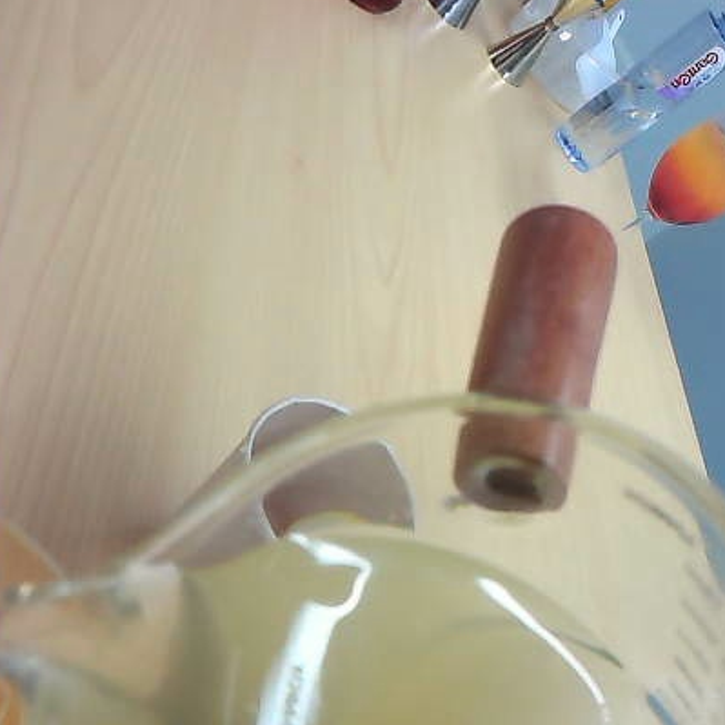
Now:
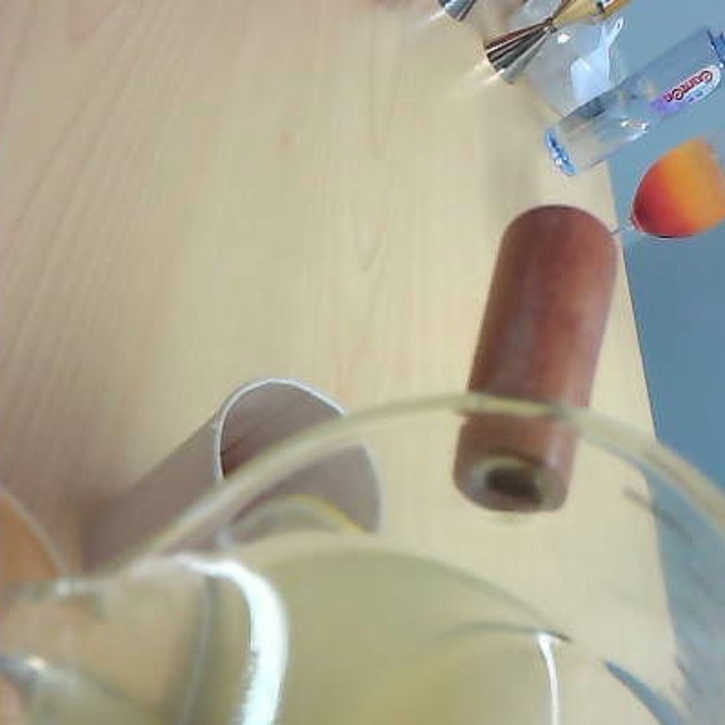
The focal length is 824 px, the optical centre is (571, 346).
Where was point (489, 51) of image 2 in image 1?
[493, 56]
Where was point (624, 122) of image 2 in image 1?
[633, 113]
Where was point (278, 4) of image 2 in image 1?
[280, 32]
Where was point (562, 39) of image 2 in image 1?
[564, 36]
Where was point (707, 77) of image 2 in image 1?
[713, 59]
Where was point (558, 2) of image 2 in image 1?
[557, 0]
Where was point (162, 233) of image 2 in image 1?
[184, 266]
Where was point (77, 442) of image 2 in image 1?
[118, 475]
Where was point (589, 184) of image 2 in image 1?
[605, 178]
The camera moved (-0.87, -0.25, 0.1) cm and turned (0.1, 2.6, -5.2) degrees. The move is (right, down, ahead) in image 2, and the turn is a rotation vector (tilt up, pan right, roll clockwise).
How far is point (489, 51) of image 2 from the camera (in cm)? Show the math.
Same point in image 1: (493, 56)
Lens distortion: small
Without the rotation = (493, 56) rotated by (-0.1, -2.6, 5.2) degrees = (482, 49)
Shift in x = 482 - 489 = -7 px, too small to triangulate
Depth ≈ 90.1 cm
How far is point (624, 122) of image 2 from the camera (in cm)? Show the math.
Same point in image 1: (633, 113)
Lens distortion: small
Without the rotation = (633, 113) rotated by (-0.1, -2.6, 5.2) degrees = (616, 120)
Shift in x = 616 - 624 = -8 px, too small to triangulate
Depth ≈ 90.2 cm
